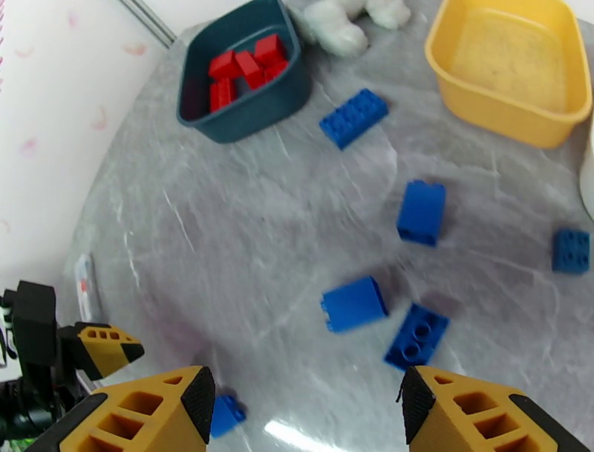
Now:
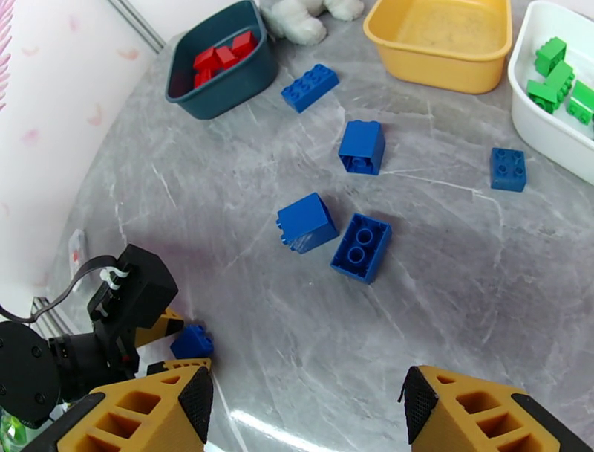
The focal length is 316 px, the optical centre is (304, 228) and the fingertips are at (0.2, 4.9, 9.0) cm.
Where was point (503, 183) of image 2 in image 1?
[566, 269]
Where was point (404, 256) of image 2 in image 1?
[458, 345]
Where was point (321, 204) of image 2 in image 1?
[375, 292]
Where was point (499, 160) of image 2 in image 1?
[567, 244]
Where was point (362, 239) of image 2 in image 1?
[418, 334]
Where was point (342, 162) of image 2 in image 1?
[397, 229]
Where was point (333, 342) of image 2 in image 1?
[375, 427]
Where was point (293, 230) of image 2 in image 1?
[342, 319]
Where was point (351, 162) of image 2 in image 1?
[409, 233]
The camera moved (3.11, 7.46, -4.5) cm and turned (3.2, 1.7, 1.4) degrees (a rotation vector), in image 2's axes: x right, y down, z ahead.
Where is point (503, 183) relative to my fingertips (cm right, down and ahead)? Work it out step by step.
In image 1: (566, 269)
Lens distortion: too large to triangulate
Depth ≈ 22.3 cm
Right of the camera ≈ 16.8 cm
Down from the camera ≈ -3.8 cm
Offset = (right, down, depth) − fingertips = (16.8, -3.8, 22.3) − (0.2, 4.9, 9.0) = (16.6, -8.7, 13.3) cm
Is that point where the fingertips would close? no
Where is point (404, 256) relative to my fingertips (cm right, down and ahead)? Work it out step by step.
In image 1: (458, 345)
Lens distortion: too large to triangulate
Depth ≈ 24.7 cm
Right of the camera ≈ 8.1 cm
Down from the camera ≈ 2.2 cm
Offset = (right, down, depth) − fingertips = (8.1, 2.2, 24.7) − (0.2, 4.9, 9.0) = (7.9, -2.7, 15.7) cm
Is that point where the fingertips would close? no
